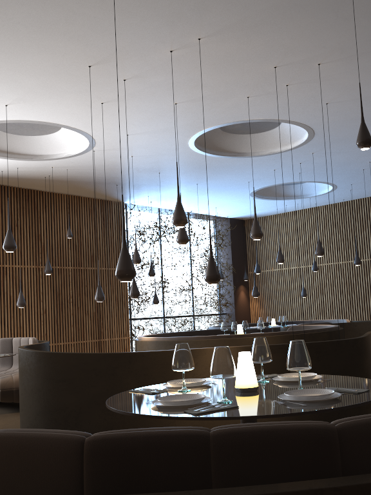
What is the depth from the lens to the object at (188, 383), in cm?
383.3
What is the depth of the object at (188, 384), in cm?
383.2
